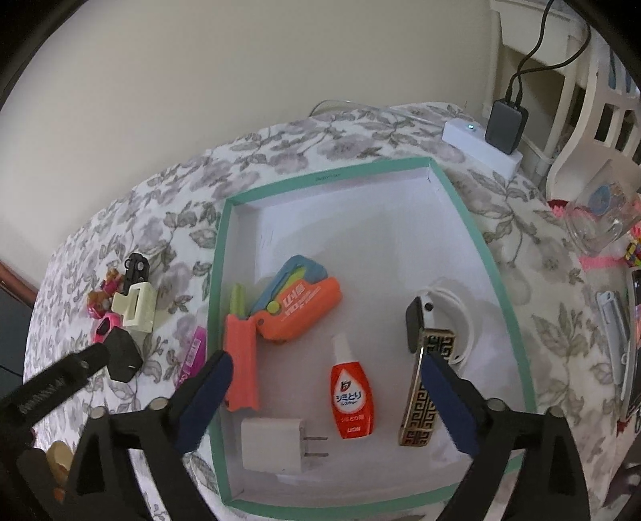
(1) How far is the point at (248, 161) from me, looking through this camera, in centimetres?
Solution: The range from the camera to the point at (248, 161) is 32.6 centimetres.
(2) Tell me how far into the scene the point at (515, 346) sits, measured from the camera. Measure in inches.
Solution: The camera sees the point at (515, 346) at a depth of 5.5 inches.
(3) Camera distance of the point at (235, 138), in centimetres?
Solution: The camera is separated from the point at (235, 138) by 37.5 centimetres.
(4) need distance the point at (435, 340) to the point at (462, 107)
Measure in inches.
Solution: The distance of the point at (435, 340) from the point at (462, 107) is about 20.5 inches.
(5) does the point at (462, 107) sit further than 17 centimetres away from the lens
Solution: Yes.
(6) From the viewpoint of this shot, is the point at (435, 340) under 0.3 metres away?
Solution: Yes.
